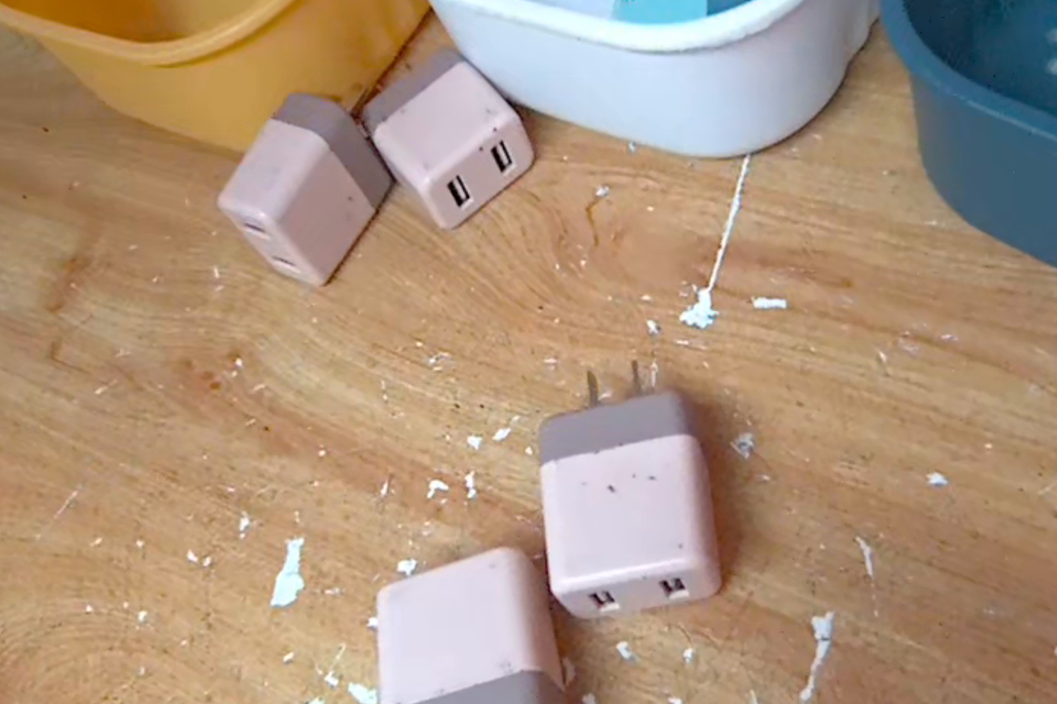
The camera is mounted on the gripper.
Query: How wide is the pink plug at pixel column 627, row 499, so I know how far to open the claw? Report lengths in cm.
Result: Something like 4.2 cm.
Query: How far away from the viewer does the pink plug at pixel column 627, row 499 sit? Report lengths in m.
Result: 0.253 m.
